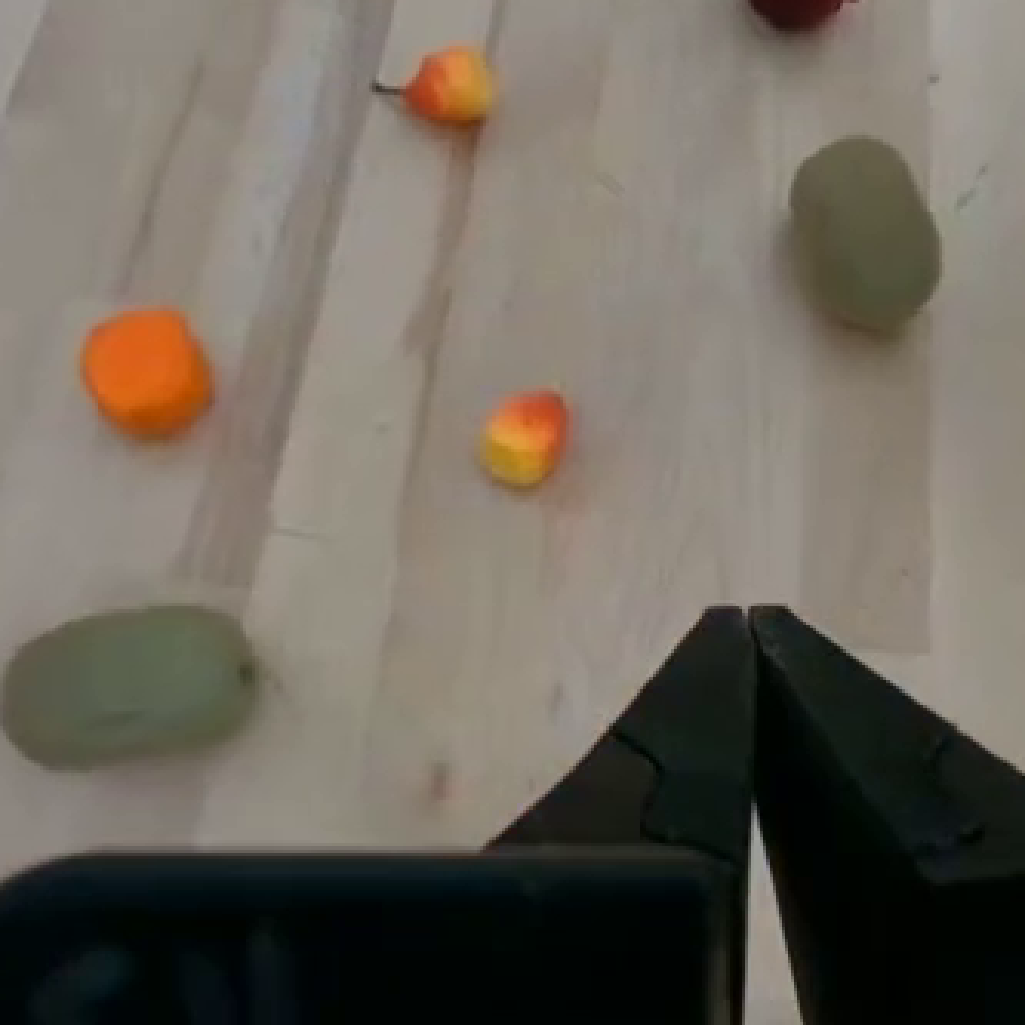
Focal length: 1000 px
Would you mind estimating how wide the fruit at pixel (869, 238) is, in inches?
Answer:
Approximately 2.0 in.
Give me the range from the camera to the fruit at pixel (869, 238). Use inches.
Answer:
Approximately 14.0 in.
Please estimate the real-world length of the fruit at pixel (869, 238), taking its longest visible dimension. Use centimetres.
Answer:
Approximately 7.2 cm.
